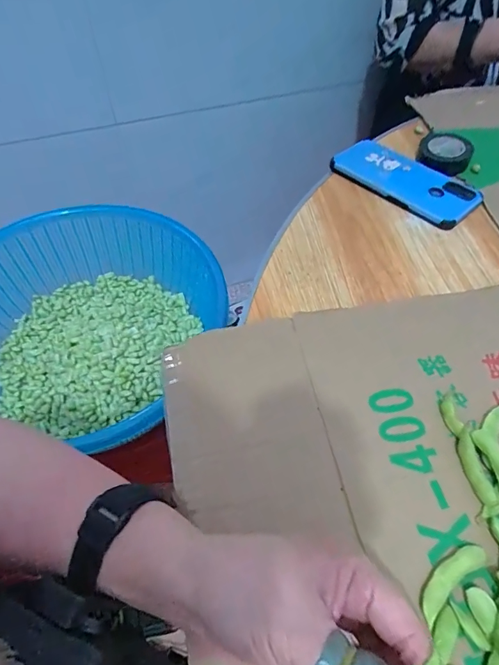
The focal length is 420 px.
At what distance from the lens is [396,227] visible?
1.458ft

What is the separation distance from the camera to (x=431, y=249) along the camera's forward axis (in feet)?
1.42

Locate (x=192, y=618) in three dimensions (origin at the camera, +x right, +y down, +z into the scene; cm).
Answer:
(-2.8, 14.0, 20.1)

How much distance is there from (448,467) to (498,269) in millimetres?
225

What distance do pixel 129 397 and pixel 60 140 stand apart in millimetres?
617

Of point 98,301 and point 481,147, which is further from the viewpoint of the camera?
point 98,301

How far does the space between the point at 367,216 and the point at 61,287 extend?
1.675 ft

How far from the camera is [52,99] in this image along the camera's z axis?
2.233ft

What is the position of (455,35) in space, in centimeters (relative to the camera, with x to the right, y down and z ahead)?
(35.4, -51.2, 73.8)

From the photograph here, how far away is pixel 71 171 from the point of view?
1.04 metres

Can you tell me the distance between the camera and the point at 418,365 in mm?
342

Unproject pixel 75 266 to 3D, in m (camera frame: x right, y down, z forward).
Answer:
(-0.293, -0.112, 0.699)

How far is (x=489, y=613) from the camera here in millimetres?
241

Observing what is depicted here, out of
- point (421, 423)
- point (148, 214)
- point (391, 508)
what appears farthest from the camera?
point (148, 214)

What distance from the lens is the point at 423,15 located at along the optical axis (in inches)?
27.89

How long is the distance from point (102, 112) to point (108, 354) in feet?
1.69

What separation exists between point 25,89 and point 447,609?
2.635ft

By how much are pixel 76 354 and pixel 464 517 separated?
0.49m

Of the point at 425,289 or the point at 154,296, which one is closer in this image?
the point at 425,289

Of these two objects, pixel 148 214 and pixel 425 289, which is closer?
pixel 425 289

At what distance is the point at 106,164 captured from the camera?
3.367ft

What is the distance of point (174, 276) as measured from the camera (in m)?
0.71

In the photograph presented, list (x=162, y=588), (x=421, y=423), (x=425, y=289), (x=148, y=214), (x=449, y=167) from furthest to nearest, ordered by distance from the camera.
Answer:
(x=148, y=214)
(x=449, y=167)
(x=425, y=289)
(x=421, y=423)
(x=162, y=588)
